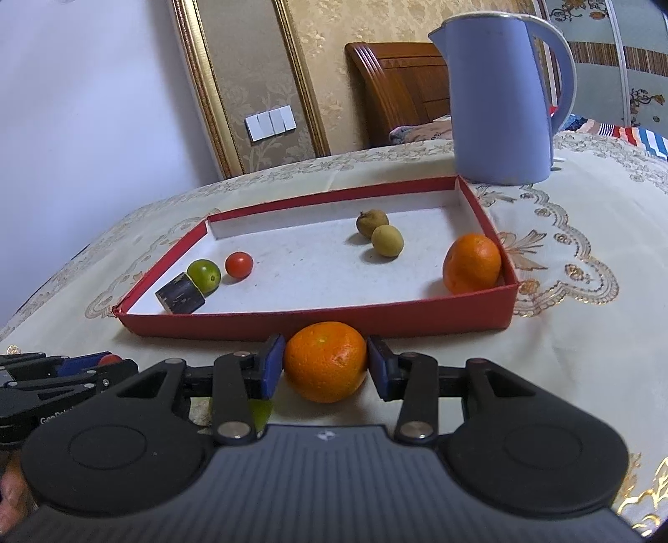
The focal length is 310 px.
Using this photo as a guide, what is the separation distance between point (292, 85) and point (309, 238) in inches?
36.33

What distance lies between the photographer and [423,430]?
5.7 centimetres

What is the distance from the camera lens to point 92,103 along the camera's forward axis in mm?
722

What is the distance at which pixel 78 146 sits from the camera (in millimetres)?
744

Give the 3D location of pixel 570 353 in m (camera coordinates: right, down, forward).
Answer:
(0.142, 0.051, 0.133)

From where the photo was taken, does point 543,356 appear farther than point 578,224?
No

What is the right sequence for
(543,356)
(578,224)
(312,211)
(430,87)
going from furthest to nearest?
(430,87), (312,211), (578,224), (543,356)

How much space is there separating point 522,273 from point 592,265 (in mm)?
70

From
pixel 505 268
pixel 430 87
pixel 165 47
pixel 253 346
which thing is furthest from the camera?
pixel 430 87

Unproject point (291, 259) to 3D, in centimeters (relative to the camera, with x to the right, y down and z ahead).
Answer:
(-3.4, -0.6, 30.8)

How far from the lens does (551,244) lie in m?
0.218

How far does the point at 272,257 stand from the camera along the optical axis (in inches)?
12.64

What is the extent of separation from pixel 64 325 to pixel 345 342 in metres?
0.424

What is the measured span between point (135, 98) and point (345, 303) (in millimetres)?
1070

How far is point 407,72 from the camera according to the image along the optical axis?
3.820 feet

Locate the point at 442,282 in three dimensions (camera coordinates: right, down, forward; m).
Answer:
(0.087, 0.013, 0.221)

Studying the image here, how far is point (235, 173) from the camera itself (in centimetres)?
100.0

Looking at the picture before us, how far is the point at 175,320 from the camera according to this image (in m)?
0.215

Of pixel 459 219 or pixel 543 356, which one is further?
pixel 459 219

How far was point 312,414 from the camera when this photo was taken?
0.156 m

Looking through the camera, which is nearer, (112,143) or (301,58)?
(112,143)

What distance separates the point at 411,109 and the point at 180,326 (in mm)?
1302

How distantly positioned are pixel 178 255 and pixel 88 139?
862mm
